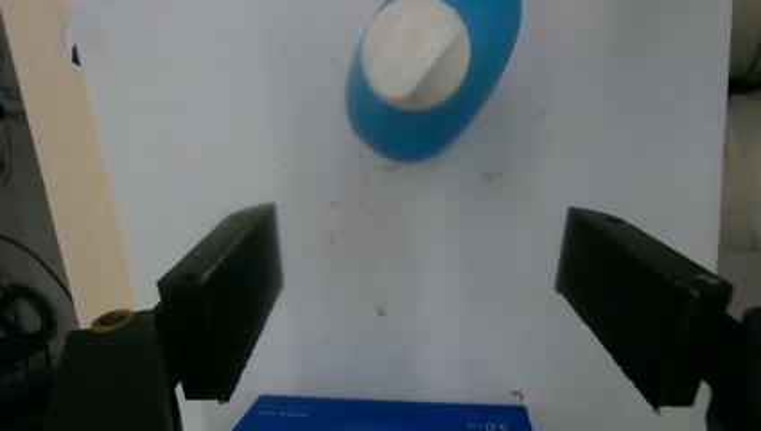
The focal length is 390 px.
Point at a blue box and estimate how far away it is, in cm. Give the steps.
Pixel: (279, 413)
Edges: (246, 413), (526, 413)
Span in the image = 526 - 246 = 280 px
Real span ~ 24.2 cm
Distance = focal length * real span / span in the image = 390 * 24.2 / 280 = 33.7 cm
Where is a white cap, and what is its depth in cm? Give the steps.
Pixel: (415, 45)
Edges: (363, 55), (469, 55)
Span in the image = 469 - 363 = 106 px
Real span ~ 3.1 cm
Distance = focal length * real span / span in the image = 390 * 3.1 / 106 = 11.4 cm
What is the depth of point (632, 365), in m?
0.078
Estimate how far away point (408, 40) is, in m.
0.107
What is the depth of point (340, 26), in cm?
29.8
